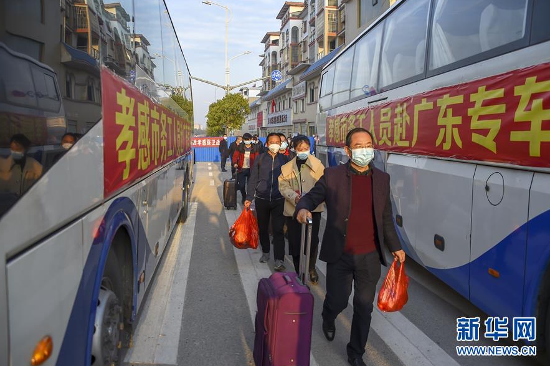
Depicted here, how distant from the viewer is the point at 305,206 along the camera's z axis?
354 cm

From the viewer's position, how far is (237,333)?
3.99 metres

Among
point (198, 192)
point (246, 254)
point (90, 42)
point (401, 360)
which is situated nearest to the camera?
point (90, 42)

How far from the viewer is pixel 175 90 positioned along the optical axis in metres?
7.56

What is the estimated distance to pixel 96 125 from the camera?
7.61 ft

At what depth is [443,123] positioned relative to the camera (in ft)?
15.0

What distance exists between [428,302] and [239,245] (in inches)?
98.5

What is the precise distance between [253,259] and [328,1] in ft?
122

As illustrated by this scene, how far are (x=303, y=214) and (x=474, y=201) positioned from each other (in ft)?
5.66

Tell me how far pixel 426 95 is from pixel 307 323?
3175 millimetres

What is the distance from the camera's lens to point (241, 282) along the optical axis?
5.44m

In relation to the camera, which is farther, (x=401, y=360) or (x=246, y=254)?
(x=246, y=254)

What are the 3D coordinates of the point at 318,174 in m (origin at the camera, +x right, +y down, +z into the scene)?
(0.54, -0.11, 5.29)

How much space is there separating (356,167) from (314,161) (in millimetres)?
1891

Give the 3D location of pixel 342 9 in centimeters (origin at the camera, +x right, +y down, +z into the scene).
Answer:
(604, -1546, 3769)

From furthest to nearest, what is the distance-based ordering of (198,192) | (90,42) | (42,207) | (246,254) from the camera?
(198,192) > (246,254) > (90,42) > (42,207)

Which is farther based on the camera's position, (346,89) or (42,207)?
(346,89)

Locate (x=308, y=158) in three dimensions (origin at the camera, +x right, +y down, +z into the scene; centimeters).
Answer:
(42, -31, 523)

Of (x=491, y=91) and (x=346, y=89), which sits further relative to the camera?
(x=346, y=89)

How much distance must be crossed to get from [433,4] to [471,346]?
3.80 meters

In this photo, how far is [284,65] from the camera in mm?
60310

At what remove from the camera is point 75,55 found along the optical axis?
80.9 inches

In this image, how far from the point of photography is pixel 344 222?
3.39 meters
